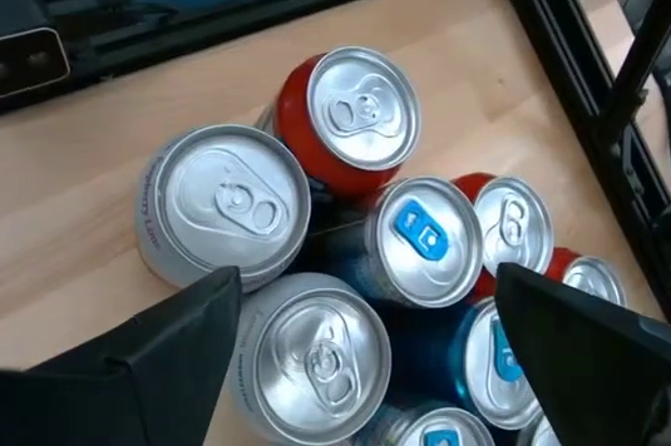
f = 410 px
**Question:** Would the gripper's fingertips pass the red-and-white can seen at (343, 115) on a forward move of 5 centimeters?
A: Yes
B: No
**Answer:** B

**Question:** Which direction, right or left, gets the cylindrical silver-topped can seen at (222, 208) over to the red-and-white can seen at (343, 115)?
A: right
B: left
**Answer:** A

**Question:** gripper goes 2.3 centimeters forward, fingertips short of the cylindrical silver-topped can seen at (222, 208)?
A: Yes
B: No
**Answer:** A

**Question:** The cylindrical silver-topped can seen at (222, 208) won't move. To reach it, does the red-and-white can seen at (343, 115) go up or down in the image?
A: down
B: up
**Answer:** A

